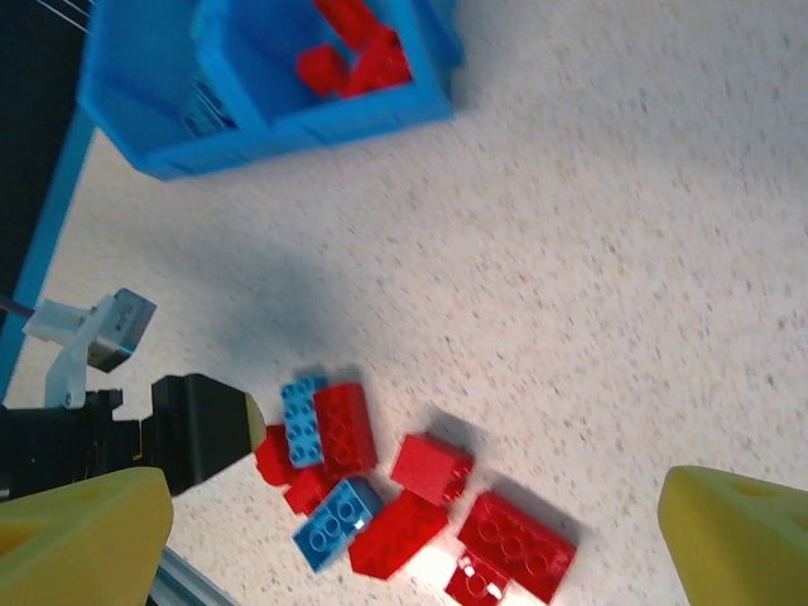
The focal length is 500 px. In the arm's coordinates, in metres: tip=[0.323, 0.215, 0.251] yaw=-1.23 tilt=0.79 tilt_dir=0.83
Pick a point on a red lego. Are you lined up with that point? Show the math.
Red lego: pixel (433, 467)
Where the gripper would land if lowered straight down: (578, 438)
Gap right in the picture ≈ -0.084 m
Gap up in the picture ≈ -0.017 m
Picture right, in the arm's axes = (cos(yaw), sin(yaw)) = (cos(-1.23), sin(-1.23)) = (0.334, -0.942)
Picture up, in the arm's axes = (-sin(yaw), cos(yaw)) = (0.942, 0.334)
Move = gap right · picture right + gap up · picture up = -0.084 · (0.334, -0.942) + (-0.017) · (0.942, 0.334) = (-0.044, 0.073) m
Goal = tip + move = (0.323, 0.215) + (-0.044, 0.073) = (0.279, 0.288) m
Length of the move = √((-0.044)² + 0.073²) = 0.085 m
Lined up (within 0.02 m)? 0.085 ≥ 0.02, so no
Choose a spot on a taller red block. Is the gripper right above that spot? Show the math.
Taller red block: pixel (523, 549)
Where the gripper would land if lowered straight down: (578, 438)
Gap right in the picture ≈ -0.033 m
Gap up in the picture ≈ -0.063 m
Picture right, in the arm's axes = (cos(yaw), sin(yaw)) = (cos(-1.23), sin(-1.23)) = (0.334, -0.942)
Picture up, in the arm's axes = (-sin(yaw), cos(yaw)) = (0.942, 0.334)
Move = gap right · picture right + gap up · picture up = -0.033 · (0.334, -0.942) + (-0.063) · (0.942, 0.334) = (-0.070, 0.010) m
Goal = tip + move = (0.323, 0.215) + (-0.070, 0.010) = (0.253, 0.225) m
Length of the move = √((-0.070)² + 0.010²) = 0.071 m
Lined up (within 0.02 m)? 0.071 ≥ 0.02, so no
